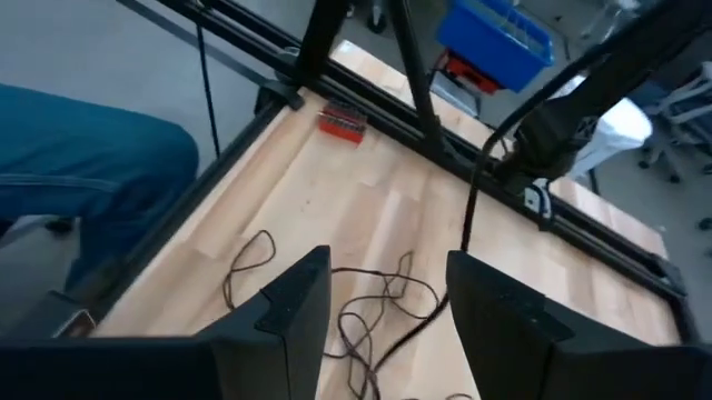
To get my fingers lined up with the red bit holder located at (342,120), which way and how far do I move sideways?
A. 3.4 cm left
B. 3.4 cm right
A.
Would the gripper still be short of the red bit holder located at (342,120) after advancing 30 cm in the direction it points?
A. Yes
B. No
A.
